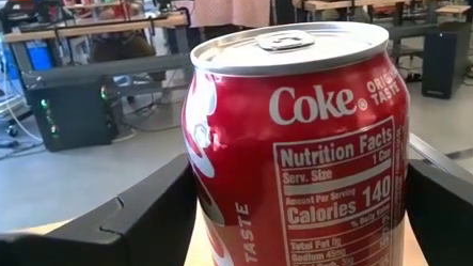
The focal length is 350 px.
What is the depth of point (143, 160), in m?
2.30
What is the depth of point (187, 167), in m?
0.09
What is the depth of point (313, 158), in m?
0.07
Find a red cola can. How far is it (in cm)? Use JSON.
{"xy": [296, 123], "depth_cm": 7.3}
